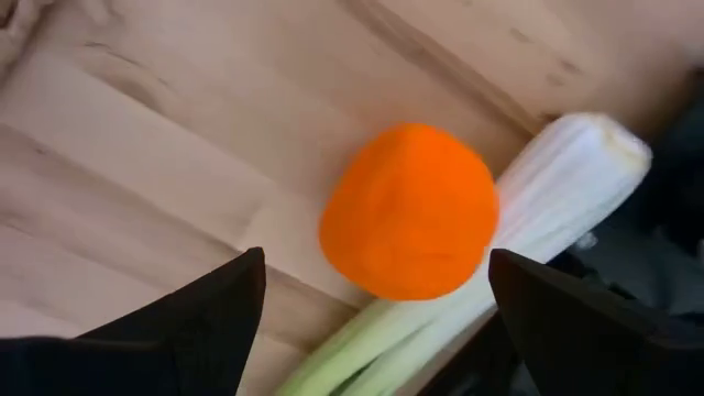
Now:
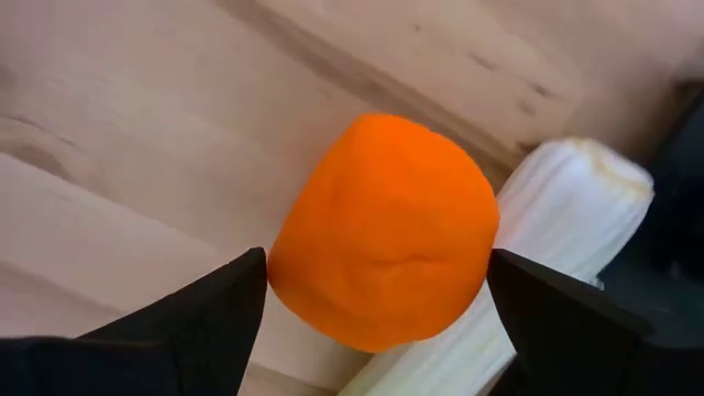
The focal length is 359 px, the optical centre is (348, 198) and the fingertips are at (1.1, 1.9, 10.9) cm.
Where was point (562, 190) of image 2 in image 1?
[571, 159]
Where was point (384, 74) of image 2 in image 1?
[431, 40]
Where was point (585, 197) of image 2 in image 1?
[590, 165]
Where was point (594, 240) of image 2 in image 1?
[591, 202]
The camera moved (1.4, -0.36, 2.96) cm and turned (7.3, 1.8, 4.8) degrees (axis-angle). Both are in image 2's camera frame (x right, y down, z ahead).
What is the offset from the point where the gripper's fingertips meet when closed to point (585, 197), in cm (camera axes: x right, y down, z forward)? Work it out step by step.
In image 1: (590, 165)
Lens distortion: small
Corrected for the turn = (590, 165) rotated by (-7.3, -1.8, -4.8) degrees = (571, 192)
Shift in x = 571 - 585 = -14 px
Pixels from centre = 571 - 348 = 223 px
Depth = (focal length * move right - pixels from centre * move ahead) / shift = (359 * 1.4 - 223 * 2.96) / (-14) = (502.6 - 660.08) / (-14) = -157.48 / (-14) = 11.2 cm
Right of the camera = (x - centre x) * depth / focal length = (585 - 348) * 11.2 / 359 = 7.4 cm
Down from the camera = (y - centre y) * depth / focal length = (197 - 198) * 11.2 / 359 = 0.0 cm
From the fingertips = (right, down, depth) - fingertips = (7.4, 0.0, 11.2) - (1.1, 1.9, 10.9) = (6.3, -1.9, 0.3) cm
Between the fingers? no
